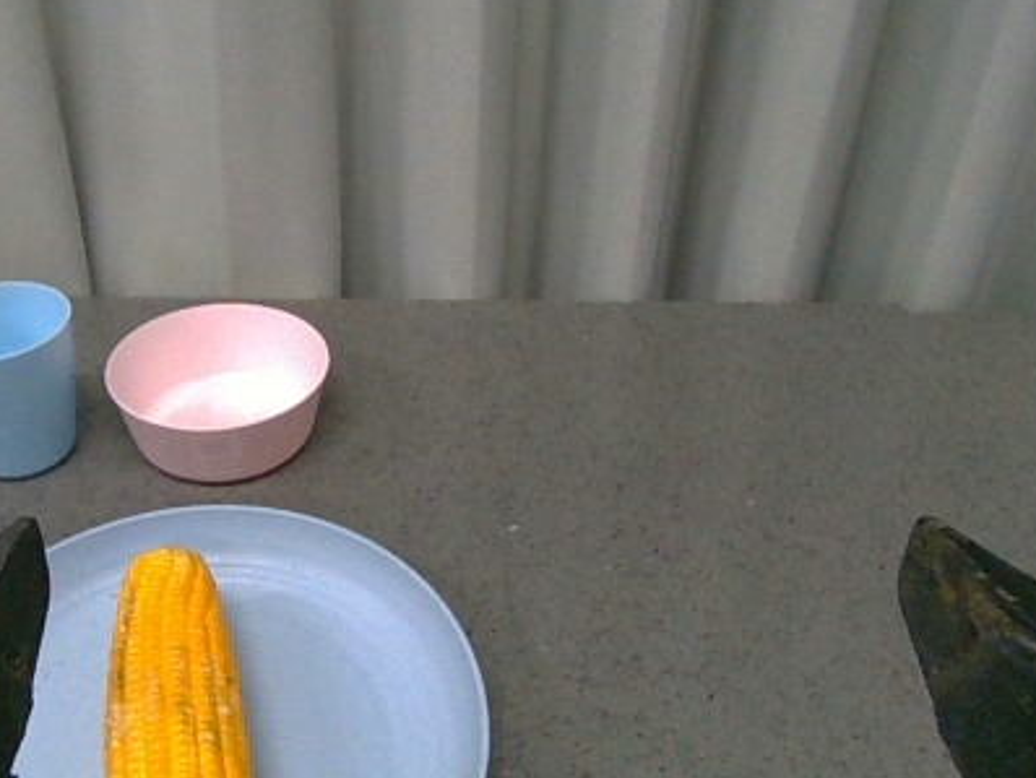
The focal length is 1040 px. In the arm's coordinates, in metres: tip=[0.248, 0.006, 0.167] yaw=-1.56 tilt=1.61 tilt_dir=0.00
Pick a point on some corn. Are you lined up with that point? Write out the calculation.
Corn: at (183, 729)
Going straight down, the gripper lands: below the picture
Offset right in the picture: about -0.077 m
Offset up in the picture: about 0.168 m
Picture right, in the arm's axes = (cos(yaw), sin(yaw)) = (cos(-1.56), sin(-1.56)) = (0.011, -1.000)
Picture up, in the arm's axes = (-sin(yaw), cos(yaw)) = (1.000, 0.011)
Move = offset right * picture right + offset up * picture up = -0.077 * (0.011, -1.000) + 0.168 * (1.000, 0.011) = (0.167, 0.079) m
New position = tip + move = (0.248, 0.006) + (0.167, 0.079) = (0.415, 0.085) m
Distance to move = sqrt(0.167^2 + 0.079^2) = 0.185 m
Lined up (within 0.02 m)? 0.185 >= 0.02, so no
